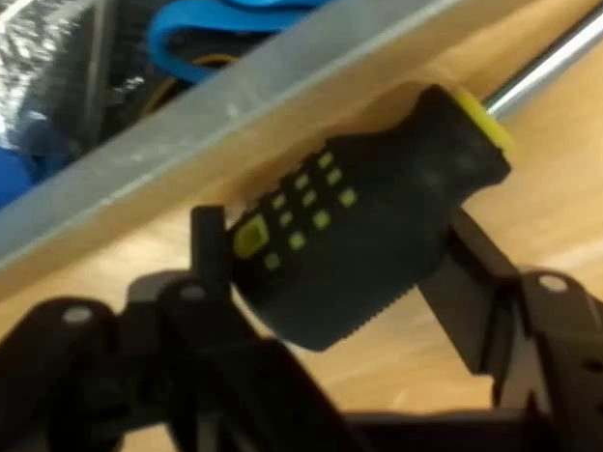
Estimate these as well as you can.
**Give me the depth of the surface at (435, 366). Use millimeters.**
205 millimeters from the camera.

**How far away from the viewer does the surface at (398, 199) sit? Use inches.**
Close to 5.7 inches.

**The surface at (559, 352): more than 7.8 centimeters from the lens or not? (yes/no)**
yes

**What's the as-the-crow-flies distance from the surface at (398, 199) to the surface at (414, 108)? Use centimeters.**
About 2.3 centimeters.

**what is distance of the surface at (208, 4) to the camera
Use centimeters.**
24.0 centimeters or so.

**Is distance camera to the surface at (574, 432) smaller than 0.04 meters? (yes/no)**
no

